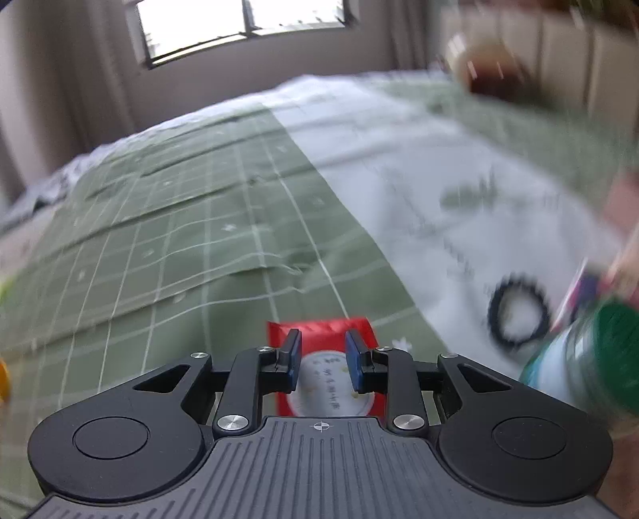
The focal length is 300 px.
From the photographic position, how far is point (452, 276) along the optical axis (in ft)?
0.720

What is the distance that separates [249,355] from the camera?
9.6 centimetres

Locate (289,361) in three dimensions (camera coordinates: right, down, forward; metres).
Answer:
(-0.012, 0.036, 0.105)

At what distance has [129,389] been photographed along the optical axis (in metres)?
0.063

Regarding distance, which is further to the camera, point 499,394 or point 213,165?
point 213,165

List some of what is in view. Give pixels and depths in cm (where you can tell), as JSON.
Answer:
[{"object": "black hair tie", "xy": [518, 314]}, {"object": "red sachet", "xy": [319, 335]}, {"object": "green checked cloth", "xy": [168, 247], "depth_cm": 28.7}]

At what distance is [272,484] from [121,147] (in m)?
1.008

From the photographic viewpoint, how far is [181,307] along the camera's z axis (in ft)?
0.704

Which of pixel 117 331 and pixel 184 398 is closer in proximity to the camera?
pixel 184 398

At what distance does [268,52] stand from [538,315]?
6.434 ft

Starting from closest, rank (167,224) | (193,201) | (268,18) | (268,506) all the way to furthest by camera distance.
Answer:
(268,506), (167,224), (193,201), (268,18)

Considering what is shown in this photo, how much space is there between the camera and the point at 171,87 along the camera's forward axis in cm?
145.1

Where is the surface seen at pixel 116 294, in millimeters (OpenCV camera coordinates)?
(-199, 29, 242)

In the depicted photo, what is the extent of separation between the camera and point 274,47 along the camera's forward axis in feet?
4.911

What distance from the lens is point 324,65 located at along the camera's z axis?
5.387 feet

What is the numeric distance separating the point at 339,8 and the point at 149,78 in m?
1.308

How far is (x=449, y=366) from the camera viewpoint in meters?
0.084

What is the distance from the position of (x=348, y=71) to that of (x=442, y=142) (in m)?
1.682
